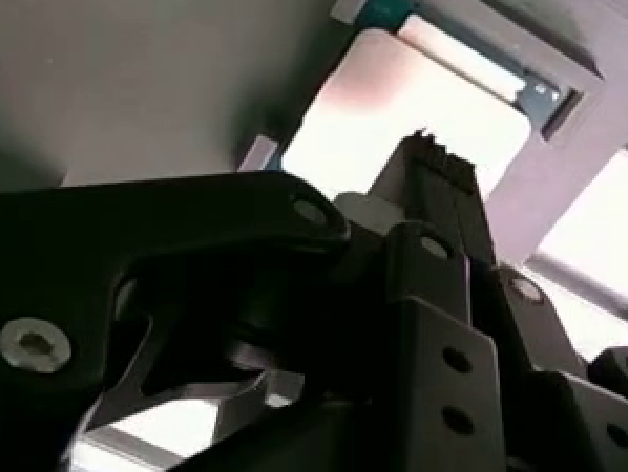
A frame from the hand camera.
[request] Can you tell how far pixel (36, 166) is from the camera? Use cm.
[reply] 19.4
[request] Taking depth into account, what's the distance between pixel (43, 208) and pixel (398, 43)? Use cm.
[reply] 8.9
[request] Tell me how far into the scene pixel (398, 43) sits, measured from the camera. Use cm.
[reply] 16.1
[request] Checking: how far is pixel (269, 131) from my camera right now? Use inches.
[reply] 7.1
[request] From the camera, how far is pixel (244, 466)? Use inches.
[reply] 3.0
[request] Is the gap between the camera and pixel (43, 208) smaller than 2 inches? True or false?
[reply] false
